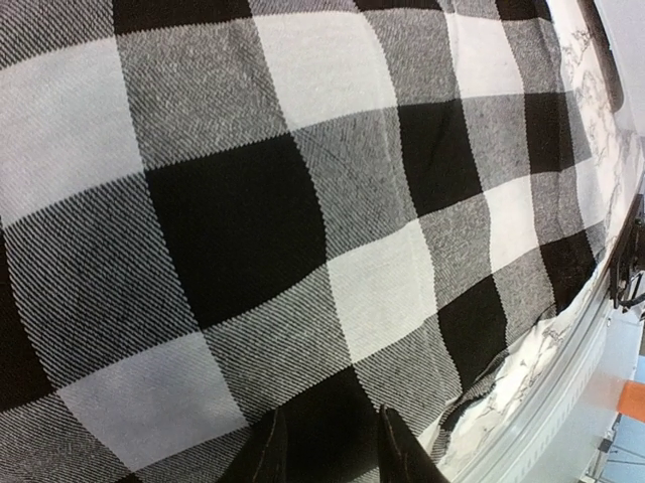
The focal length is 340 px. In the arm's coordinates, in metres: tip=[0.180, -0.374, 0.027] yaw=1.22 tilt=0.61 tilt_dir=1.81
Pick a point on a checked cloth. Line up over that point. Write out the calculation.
Checked cloth: at (307, 206)
Going straight down, the gripper lands at: (319, 412)
Offset right in the picture ≈ -0.002 m
Offset up in the picture ≈ 0.064 m
Picture right, in the arm's axes = (cos(yaw), sin(yaw)) = (cos(1.22), sin(1.22)) = (0.344, 0.939)
Picture up, in the arm's axes = (-sin(yaw), cos(yaw)) = (-0.939, 0.344)
Move = offset right × picture right + offset up × picture up = -0.002 × (0.344, 0.939) + 0.064 × (-0.939, 0.344) = (-0.061, 0.020) m
New position = tip + move = (0.180, -0.374) + (-0.061, 0.020) = (0.119, -0.354) m
Length of the move = √((-0.061)² + 0.020²) = 0.064 m
Already lined up (within 0.02 m)? 0.064 ≥ 0.02, so no
